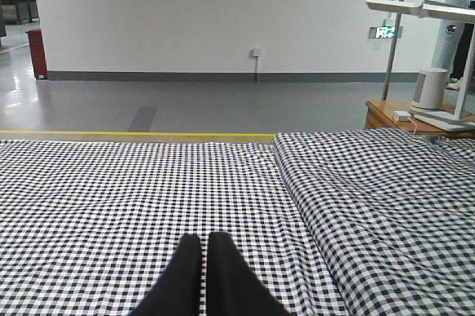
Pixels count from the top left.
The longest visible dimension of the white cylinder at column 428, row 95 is 0.18 m.
